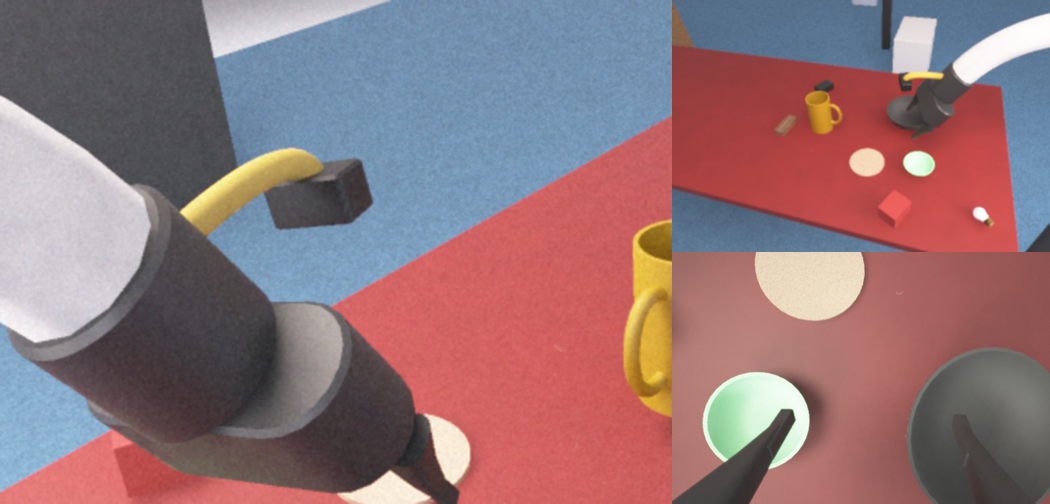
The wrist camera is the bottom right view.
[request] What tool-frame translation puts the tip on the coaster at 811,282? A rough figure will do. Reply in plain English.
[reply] 0.07 m to the left, 0.06 m up and 0.12 m forward to reach the coaster at 811,282.
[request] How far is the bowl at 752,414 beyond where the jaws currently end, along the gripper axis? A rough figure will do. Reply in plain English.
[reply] About 0.05 m along the axis.
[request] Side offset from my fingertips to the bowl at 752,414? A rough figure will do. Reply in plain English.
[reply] It comes to 0.12 m to the left.
